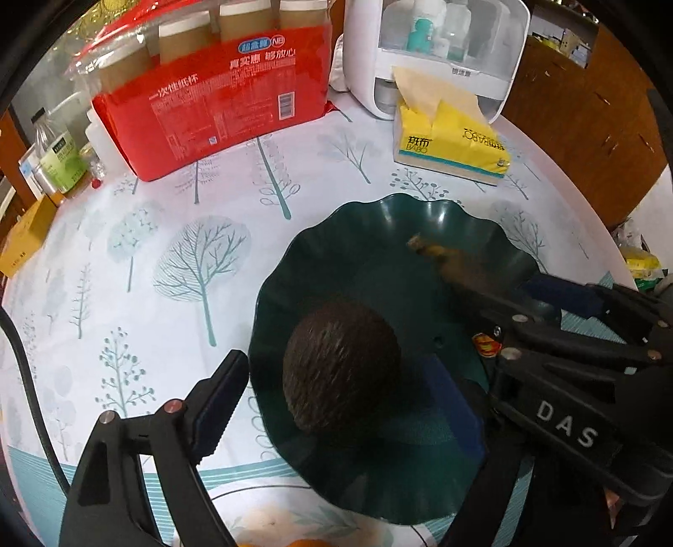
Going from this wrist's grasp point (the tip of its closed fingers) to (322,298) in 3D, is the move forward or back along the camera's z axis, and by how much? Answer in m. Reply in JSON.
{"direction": "forward", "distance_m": 0.046}

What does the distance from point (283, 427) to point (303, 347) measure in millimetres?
53

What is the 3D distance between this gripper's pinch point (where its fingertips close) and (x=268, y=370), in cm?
4.3

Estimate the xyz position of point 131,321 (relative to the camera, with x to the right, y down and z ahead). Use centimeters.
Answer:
(-17.7, 3.2, 17.3)

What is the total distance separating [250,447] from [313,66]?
0.377 meters

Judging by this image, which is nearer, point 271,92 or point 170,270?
point 170,270

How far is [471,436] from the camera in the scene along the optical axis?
6.1 centimetres

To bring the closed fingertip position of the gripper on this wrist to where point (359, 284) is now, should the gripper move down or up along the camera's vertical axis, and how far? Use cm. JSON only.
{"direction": "up", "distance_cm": 3.5}

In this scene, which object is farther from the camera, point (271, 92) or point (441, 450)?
point (271, 92)

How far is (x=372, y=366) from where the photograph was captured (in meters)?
0.116

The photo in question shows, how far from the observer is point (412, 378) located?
157 mm

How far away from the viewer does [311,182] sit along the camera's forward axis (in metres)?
0.245

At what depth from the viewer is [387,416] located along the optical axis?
0.146 meters

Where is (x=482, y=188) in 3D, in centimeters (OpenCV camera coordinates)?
(17.4, -11.3, 25.4)

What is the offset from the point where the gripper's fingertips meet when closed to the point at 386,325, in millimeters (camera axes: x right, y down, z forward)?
(27, -14, 2)

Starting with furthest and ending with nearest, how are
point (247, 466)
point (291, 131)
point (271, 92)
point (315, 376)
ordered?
point (291, 131) > point (271, 92) > point (247, 466) > point (315, 376)

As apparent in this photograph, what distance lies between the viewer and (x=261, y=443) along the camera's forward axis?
0.141 m

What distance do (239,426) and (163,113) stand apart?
0.299 m

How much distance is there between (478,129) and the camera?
22.1 centimetres

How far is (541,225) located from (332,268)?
0.267m

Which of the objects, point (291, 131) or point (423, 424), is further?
point (291, 131)

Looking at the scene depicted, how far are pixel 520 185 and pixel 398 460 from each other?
1.160 ft

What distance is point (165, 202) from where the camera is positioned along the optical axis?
23.5cm

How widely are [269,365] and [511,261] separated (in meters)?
0.206

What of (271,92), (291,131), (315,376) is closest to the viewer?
(315,376)

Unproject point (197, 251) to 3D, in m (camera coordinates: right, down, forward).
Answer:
(-0.122, -0.029, 0.205)

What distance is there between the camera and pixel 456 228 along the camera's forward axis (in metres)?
0.201
